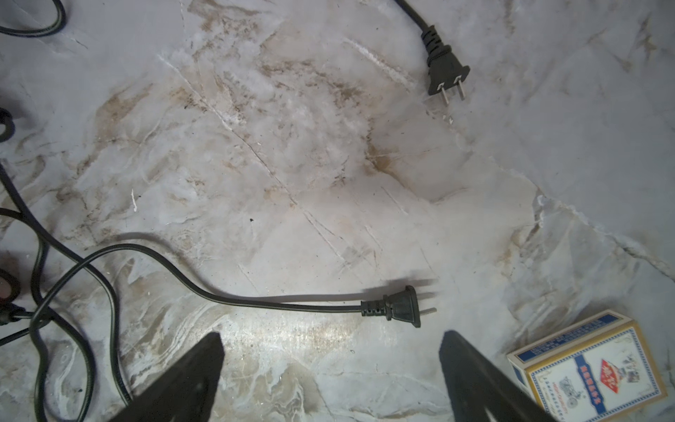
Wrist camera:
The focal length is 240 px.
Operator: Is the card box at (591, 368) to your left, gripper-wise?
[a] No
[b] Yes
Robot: [a] No
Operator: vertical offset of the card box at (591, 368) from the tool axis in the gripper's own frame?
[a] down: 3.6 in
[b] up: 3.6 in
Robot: [a] down: 3.6 in
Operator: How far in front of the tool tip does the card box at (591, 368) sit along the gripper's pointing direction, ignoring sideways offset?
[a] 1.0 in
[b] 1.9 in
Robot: [b] 1.9 in
